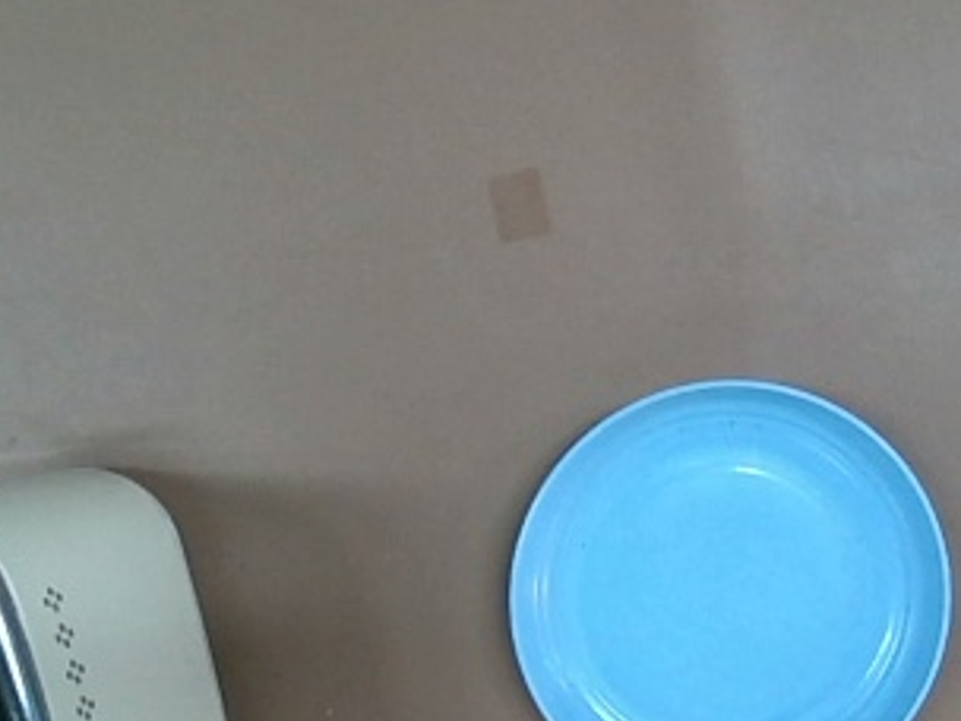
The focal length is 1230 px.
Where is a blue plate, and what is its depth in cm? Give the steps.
Location: (731, 596)
Edges: (510, 597), (953, 597)
Size in the image = 953 - 510 = 443 px
Real size ≈ 20.1 cm
Distance from the camera = focal length · real size / size in the image = 1230 · 20.1 / 443 = 55.8 cm
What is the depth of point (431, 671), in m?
0.578
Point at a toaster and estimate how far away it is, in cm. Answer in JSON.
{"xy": [124, 684], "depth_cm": 45.9}
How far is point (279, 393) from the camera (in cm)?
56.1
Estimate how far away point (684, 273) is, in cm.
55.7
